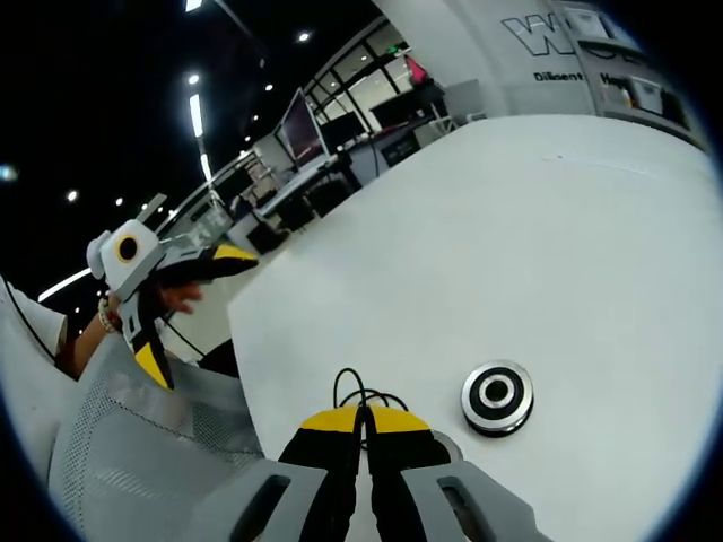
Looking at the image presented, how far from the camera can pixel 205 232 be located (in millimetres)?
4173

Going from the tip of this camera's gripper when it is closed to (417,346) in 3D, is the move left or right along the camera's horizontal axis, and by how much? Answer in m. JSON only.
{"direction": "right", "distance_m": 0.037}

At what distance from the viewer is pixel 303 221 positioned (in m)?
3.179

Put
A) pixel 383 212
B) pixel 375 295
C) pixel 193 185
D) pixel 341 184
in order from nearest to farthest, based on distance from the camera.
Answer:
pixel 375 295
pixel 383 212
pixel 341 184
pixel 193 185

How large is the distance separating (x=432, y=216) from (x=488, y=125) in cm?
61.5

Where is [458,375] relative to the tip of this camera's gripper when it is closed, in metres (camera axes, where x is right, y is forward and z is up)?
(0.058, 0.018, 0.003)

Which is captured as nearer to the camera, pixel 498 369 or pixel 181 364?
pixel 498 369

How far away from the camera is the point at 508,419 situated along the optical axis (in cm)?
9.2

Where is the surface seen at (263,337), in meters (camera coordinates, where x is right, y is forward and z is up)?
(-0.136, 0.299, -0.067)

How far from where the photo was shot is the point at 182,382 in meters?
0.200

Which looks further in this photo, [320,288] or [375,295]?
[320,288]

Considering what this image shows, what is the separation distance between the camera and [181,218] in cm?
385.0

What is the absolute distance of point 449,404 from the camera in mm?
132

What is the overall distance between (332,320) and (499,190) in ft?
0.929

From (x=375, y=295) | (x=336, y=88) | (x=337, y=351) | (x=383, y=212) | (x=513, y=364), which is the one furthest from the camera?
(x=336, y=88)

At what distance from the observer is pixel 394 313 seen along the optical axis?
216 millimetres

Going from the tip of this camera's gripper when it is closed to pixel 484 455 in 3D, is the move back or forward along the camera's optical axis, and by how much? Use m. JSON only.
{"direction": "back", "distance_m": 0.029}

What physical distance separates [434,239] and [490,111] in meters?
2.018

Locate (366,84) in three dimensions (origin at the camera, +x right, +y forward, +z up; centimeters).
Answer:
(3.1, 262.7, 304.8)

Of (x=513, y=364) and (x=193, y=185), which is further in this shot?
(x=193, y=185)

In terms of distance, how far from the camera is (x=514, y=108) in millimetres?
683

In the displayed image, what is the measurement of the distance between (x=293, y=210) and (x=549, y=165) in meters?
3.215

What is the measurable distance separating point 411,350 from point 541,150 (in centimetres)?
45.4

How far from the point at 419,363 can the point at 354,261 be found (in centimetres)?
18.9

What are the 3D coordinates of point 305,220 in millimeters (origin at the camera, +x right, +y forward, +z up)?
(-819, 3170, 926)

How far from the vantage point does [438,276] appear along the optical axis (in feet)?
0.727

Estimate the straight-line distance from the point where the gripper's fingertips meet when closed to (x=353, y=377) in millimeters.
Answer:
62
